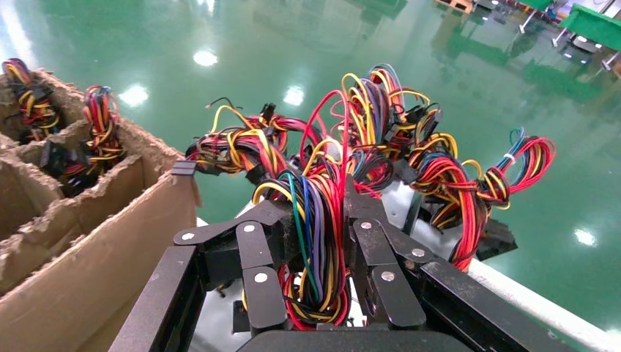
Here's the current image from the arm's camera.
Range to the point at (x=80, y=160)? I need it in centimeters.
37.0 centimeters
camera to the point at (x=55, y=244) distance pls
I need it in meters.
0.326 meters
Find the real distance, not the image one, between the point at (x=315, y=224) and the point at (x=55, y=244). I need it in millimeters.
331 millimeters
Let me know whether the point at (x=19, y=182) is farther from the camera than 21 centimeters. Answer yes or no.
yes
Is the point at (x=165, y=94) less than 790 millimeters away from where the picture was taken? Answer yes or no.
no
